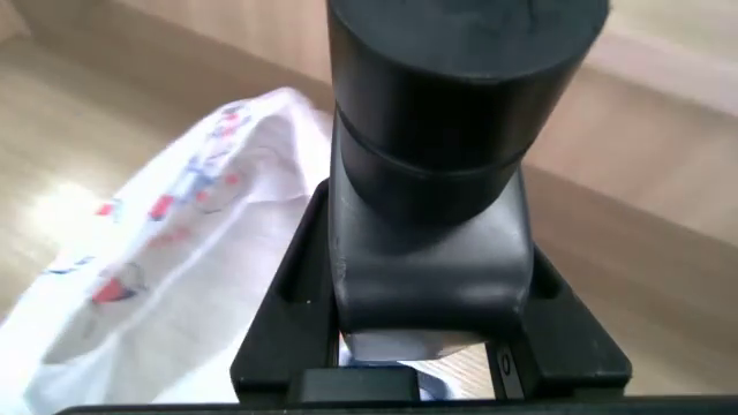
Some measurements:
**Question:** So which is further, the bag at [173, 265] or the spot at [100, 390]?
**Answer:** The bag at [173, 265]

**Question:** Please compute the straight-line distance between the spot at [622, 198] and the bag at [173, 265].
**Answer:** 0.567 m

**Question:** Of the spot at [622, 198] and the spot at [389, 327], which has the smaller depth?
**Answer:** The spot at [389, 327]

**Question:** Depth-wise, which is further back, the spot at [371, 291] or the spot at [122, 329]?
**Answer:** The spot at [122, 329]

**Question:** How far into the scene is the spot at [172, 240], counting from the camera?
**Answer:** 0.374 m

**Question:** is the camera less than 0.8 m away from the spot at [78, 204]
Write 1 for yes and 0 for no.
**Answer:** 1

